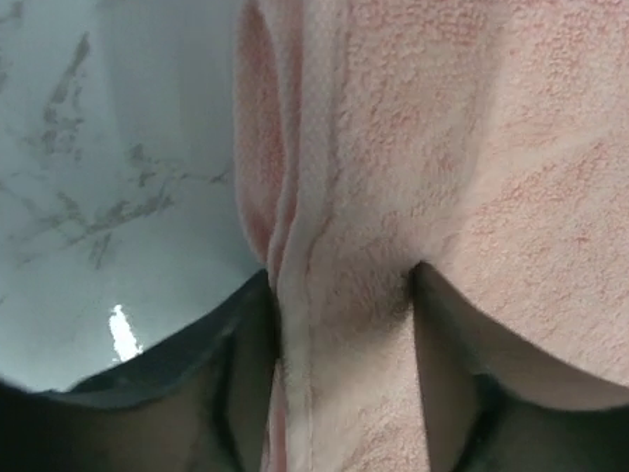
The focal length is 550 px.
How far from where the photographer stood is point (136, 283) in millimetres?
139

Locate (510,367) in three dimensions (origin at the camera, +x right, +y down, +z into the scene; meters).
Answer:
(0.028, 0.019, 0.079)

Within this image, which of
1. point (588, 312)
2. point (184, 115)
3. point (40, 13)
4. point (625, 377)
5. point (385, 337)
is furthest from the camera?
point (625, 377)

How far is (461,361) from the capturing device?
83 millimetres

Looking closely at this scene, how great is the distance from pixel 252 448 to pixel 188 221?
55 mm

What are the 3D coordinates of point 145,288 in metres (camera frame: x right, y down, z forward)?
(-0.042, 0.013, 0.140)

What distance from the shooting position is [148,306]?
144mm

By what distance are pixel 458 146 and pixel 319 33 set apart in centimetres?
4.4

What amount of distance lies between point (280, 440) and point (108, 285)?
57 mm

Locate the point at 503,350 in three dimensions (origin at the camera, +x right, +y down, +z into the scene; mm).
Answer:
(30, 18, 86)

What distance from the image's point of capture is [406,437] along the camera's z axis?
6.77 inches

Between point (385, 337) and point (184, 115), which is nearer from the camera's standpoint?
point (184, 115)

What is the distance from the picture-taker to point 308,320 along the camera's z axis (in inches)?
4.83

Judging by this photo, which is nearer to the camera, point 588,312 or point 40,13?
point 40,13

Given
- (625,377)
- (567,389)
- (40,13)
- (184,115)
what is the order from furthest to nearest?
1. (625,377)
2. (184,115)
3. (40,13)
4. (567,389)

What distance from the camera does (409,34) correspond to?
9.7 cm

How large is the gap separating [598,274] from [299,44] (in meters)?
0.132

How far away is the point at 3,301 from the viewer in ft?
0.422

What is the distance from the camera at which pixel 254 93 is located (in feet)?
0.366

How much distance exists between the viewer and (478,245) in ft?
0.469

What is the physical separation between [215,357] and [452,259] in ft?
0.247

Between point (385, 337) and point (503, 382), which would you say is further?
point (385, 337)

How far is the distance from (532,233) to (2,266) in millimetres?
131
